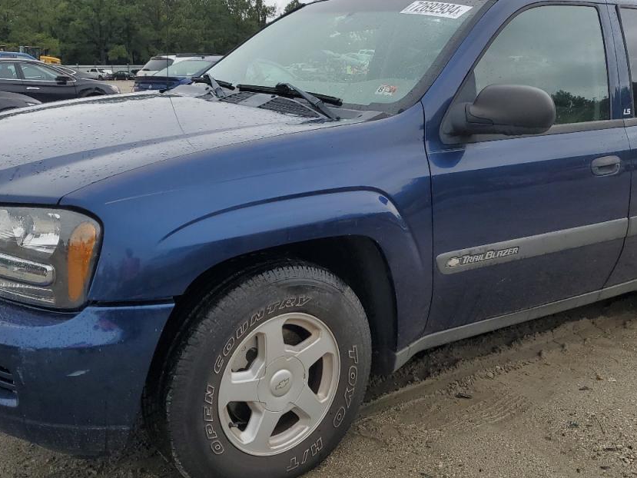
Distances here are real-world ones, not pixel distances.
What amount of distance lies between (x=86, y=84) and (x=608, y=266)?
46.7ft

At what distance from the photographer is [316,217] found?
2.24m

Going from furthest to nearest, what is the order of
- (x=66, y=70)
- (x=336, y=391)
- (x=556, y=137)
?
1. (x=66, y=70)
2. (x=556, y=137)
3. (x=336, y=391)

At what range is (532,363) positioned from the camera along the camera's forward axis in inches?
133

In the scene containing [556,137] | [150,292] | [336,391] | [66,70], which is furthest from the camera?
[66,70]

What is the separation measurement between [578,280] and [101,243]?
6.82 ft

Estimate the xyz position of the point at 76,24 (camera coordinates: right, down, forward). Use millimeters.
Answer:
(-23567, -20964, 71329)

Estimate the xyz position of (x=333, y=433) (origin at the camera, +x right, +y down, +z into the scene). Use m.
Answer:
(0.05, 0.66, 2.49)

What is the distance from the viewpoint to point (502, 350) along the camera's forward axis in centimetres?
351

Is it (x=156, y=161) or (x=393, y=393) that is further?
(x=393, y=393)

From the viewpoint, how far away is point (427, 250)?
254cm

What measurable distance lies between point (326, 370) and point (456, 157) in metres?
0.87

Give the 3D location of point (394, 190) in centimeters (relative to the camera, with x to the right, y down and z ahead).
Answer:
(26, -16, 242)

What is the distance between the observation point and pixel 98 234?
6.49ft

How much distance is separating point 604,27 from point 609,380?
62.4 inches

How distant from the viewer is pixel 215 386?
218cm

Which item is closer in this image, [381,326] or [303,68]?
[381,326]

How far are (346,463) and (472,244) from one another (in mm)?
897

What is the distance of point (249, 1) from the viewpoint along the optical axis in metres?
41.0

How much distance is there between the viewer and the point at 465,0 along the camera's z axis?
2.95 meters

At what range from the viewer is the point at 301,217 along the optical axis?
2217 millimetres

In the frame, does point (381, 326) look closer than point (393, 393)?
Yes

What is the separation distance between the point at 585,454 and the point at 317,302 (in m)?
1.18
